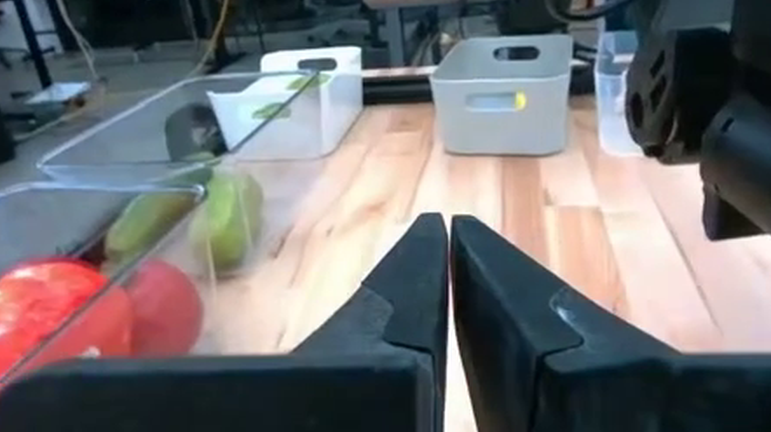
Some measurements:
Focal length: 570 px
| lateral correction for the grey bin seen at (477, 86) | right |
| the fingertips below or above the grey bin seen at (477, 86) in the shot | below |
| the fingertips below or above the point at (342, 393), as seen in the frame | above |
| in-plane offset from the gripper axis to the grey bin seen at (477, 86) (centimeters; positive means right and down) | (7, 7) |
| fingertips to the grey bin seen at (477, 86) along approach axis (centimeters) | 43 |
